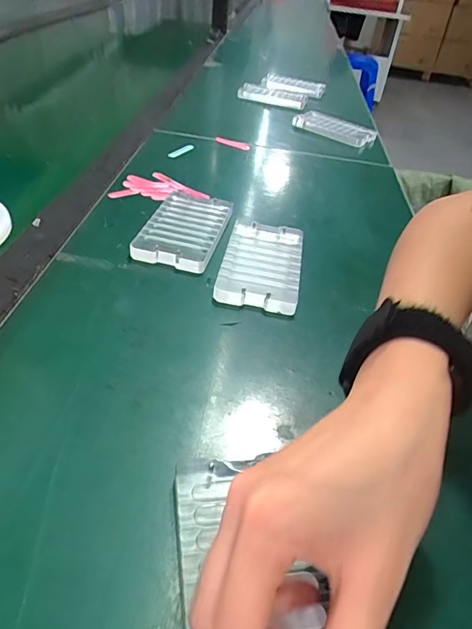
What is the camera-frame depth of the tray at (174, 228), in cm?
43.5
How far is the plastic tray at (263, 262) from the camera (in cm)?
40.2
